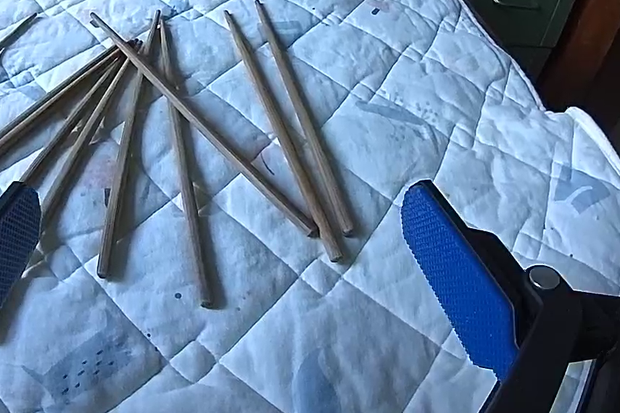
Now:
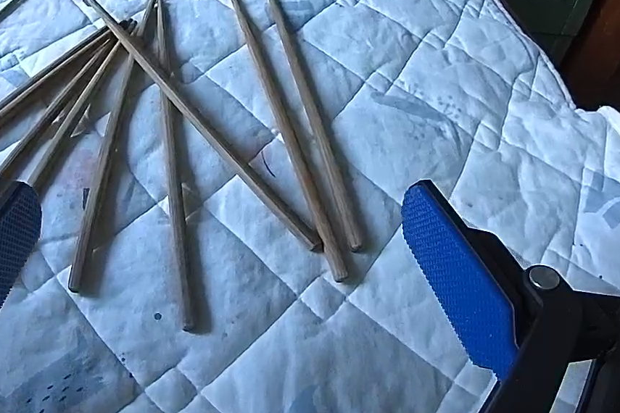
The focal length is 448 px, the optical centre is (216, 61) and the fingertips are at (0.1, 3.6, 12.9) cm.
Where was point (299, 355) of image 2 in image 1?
[303, 324]
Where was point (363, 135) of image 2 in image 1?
[350, 138]
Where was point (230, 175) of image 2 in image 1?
[235, 174]
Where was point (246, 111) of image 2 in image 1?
[245, 119]
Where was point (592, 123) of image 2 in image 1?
[560, 122]
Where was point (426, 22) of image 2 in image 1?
[405, 38]
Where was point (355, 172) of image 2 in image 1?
[344, 169]
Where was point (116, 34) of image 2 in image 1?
[125, 52]
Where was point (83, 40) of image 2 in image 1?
[94, 58]
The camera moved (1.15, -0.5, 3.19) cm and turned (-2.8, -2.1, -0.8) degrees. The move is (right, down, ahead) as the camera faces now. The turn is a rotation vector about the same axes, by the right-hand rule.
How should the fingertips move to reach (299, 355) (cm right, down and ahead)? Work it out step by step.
In image 1: (303, 324)
Lens distortion: too large to triangulate
Depth by eye ≈ 14.8 cm
Right of the camera ≈ 3.3 cm
Down from the camera ≈ 11.7 cm
Offset = (right, down, depth) - fingertips = (3.3, 11.7, 14.8) - (0.1, 3.6, 12.9) = (3.2, 8.1, 1.9) cm
Would closing now pinch that exact spot? no
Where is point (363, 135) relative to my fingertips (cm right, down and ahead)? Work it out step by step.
In image 1: (350, 138)
Lens distortion: small
With the camera's turn undone = (350, 138) rotated by (2.8, 2.1, 0.8) degrees = (366, 118)
Disparity in y = 118 - 135 = -17 px
Pixels from centre = 118 - 61 = 57 px
Depth = (focal length * move down - pixels from centre * move ahead) / disparity = (448 * (-0.5) - 57 * 3.19) / (-17) = (-224 - 181.83) / (-17) = -405.83 / (-17) = 23.9 cm
Right of the camera ≈ 8.2 cm
Down from the camera ≈ 4.2 cm
Offset = (right, down, depth) - fingertips = (8.2, 4.2, 23.9) - (0.1, 3.6, 12.9) = (8.1, 0.6, 11.0) cm
Would closing now pinch that exact spot? no
